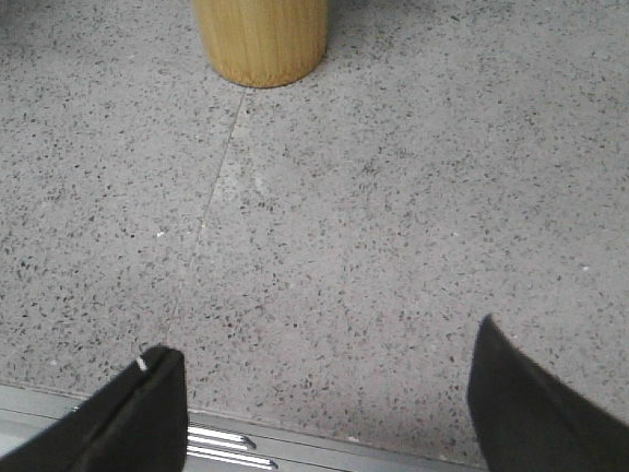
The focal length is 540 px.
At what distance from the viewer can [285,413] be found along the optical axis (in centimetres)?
24.5

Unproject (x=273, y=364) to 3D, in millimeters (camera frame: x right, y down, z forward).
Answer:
(-19, 61, 255)

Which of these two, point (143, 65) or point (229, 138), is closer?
point (229, 138)

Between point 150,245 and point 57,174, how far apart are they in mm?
75

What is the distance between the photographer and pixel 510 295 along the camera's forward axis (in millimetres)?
268

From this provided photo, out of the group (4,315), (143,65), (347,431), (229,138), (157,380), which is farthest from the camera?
(143,65)

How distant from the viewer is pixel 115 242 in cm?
28.8

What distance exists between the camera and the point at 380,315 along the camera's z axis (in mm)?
265

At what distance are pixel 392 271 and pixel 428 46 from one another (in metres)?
0.16

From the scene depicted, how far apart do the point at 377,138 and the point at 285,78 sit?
6.9cm

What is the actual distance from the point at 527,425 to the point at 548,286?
0.20 metres

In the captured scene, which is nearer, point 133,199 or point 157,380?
point 157,380

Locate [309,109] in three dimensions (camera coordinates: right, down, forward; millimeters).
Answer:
(-3, -77, 326)

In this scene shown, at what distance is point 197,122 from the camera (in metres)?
0.32

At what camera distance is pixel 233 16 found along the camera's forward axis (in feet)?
0.95

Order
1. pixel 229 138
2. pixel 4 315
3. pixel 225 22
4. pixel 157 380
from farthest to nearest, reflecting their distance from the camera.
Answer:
pixel 229 138, pixel 225 22, pixel 4 315, pixel 157 380

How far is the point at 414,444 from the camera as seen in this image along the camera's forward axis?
0.778ft

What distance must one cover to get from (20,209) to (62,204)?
0.076 feet

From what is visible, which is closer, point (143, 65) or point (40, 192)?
point (40, 192)

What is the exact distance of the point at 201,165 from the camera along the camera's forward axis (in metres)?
0.31

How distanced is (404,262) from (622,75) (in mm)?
190

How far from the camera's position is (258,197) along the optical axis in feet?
0.98

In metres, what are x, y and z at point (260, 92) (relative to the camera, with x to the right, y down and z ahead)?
(-0.034, -0.089, 0.334)
